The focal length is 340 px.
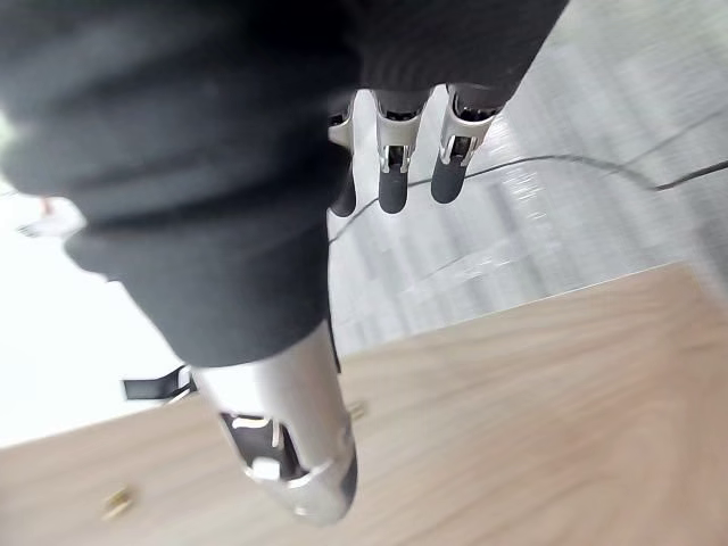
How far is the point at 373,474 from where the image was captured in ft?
0.645

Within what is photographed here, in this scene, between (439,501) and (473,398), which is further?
(473,398)

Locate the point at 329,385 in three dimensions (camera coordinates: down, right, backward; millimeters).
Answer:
(20, -5, -71)

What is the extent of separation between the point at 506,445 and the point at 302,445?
9.23 inches

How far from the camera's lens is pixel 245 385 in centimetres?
6.1

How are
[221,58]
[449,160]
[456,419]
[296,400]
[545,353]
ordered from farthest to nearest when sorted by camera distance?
1. [545,353]
2. [456,419]
3. [449,160]
4. [296,400]
5. [221,58]

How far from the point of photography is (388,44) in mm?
60

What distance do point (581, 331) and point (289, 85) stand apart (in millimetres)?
455

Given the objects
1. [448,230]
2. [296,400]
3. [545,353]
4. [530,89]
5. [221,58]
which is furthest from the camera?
[448,230]

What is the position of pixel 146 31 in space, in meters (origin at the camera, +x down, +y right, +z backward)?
(-0.029, -0.023, -0.038)

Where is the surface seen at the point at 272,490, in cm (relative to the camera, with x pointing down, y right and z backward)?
(4.6, -1.8, -7.8)

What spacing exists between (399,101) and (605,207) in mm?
613

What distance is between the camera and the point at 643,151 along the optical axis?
0.529 m

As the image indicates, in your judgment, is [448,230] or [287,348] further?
[448,230]

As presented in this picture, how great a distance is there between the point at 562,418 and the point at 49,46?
1.199ft

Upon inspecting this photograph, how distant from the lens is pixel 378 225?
0.974m

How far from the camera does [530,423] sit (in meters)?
0.275

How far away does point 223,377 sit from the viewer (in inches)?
2.40

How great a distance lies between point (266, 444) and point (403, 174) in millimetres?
139

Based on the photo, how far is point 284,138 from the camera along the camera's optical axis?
1.94 inches

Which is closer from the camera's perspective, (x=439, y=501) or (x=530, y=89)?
(x=439, y=501)

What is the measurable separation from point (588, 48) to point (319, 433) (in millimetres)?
764

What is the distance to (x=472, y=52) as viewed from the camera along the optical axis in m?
0.066
